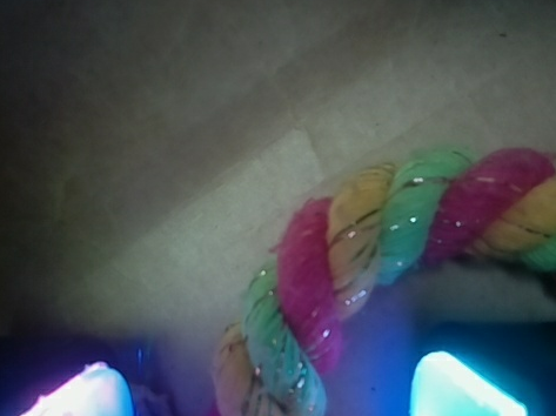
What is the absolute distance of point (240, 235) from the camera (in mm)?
84

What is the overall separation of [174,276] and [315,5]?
64 mm

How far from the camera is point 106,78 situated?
79mm

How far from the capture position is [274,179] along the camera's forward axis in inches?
3.38

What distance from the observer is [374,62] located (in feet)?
0.280

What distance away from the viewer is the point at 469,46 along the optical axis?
0.279 feet

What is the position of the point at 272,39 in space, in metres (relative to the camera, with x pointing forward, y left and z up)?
(0.082, 0.001, 0.035)

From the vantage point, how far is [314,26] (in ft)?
0.269

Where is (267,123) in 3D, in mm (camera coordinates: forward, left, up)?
(86, 2, 18)

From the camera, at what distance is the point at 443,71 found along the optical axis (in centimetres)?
8.6

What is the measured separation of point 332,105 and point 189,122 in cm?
3.1

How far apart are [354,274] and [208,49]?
0.178 feet

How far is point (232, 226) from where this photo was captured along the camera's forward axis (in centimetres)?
8.4

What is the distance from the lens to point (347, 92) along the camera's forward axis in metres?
0.086

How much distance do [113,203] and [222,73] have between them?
3.7 cm

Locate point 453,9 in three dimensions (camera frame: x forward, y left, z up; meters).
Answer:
(0.084, -0.038, 0.043)

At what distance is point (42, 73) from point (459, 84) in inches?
3.48
